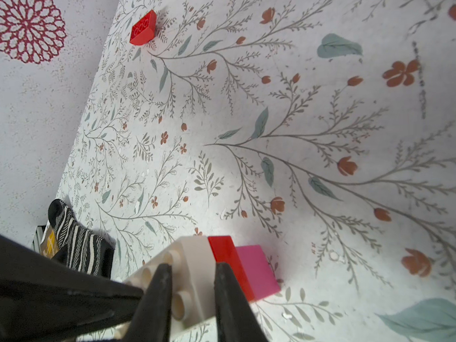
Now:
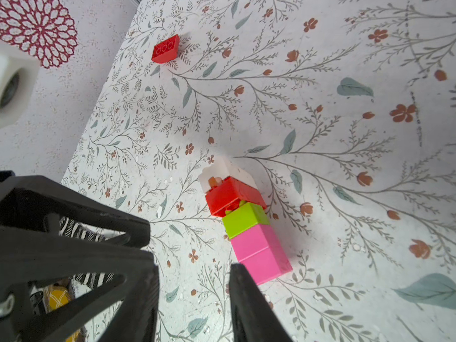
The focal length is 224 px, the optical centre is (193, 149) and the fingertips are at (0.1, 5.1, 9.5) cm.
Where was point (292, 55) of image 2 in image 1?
[267, 15]
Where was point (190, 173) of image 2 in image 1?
[164, 164]
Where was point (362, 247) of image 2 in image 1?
[341, 256]
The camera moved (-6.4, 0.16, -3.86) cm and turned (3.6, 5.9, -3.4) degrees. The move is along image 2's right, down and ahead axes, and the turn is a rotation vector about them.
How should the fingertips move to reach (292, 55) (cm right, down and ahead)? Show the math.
In image 1: (267, 15)
Lens distortion: small
With the camera's turn undone = (267, 15) rotated by (-3.6, -5.9, 3.4) degrees = (247, 41)
Shift in x = 247 - 292 = -45 px
Pixels from centre = 247 - 193 = 54 px
Depth = (focal length * move right - pixels from centre * move ahead) / shift = (224 * (-6.4) - 54 * (-3.86)) / (-45) = (-1433.6 - (-208.44)) / (-45) = -1225.16 / (-45) = 27.2 cm
Right of the camera ≈ 12.0 cm
Down from the camera ≈ -10.6 cm
From the fingertips = (right, down, depth) - fingertips = (12.0, -10.6, 27.2) - (0.1, 5.1, 9.5) = (11.9, -15.7, 17.7) cm
Between the fingers? no
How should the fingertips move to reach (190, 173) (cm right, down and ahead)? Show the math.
In image 1: (164, 164)
Lens distortion: small
With the camera's turn undone = (164, 164) rotated by (-3.6, -5.9, 3.4) degrees = (139, 176)
Shift in x = 139 - 190 = -51 px
Pixels from centre = 139 - 193 = -54 px
Depth = (focal length * move right - pixels from centre * move ahead) / shift = (224 * (-6.4) - (-54) * (-3.86)) / (-51) = (-1433.6 - 208.44) / (-51) = -1642.04 / (-51) = 32.2 cm
Right of the camera ≈ -0.4 cm
Down from the camera ≈ 3.1 cm
From the fingertips = (right, down, depth) - fingertips = (-0.4, 3.1, 32.2) - (0.1, 5.1, 9.5) = (-0.5, -2.0, 22.7) cm
Between the fingers? no
